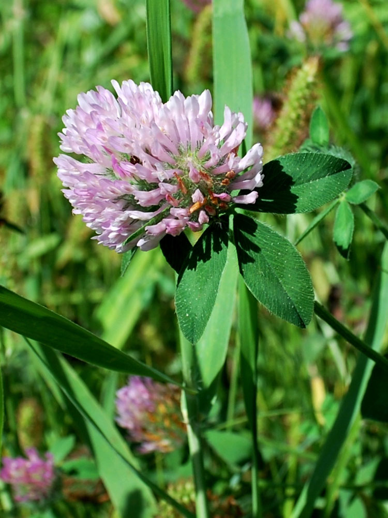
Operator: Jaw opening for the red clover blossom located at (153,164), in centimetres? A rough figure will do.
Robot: Approximately 3 cm.
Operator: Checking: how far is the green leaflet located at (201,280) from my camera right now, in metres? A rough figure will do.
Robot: That's 0.15 m.
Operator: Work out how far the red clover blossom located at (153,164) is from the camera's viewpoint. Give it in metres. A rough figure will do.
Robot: That's 0.15 m.
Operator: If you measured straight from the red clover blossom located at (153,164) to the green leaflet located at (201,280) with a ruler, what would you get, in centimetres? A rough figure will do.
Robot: The distance is about 2 cm.
